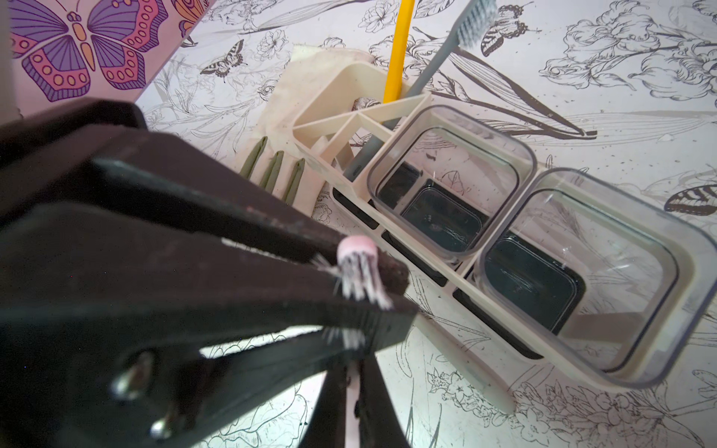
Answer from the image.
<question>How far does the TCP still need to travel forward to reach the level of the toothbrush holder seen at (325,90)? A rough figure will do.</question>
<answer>Roughly 0.15 metres ahead of the tips.</answer>
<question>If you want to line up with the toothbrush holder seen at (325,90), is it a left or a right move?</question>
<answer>I'd say left.</answer>
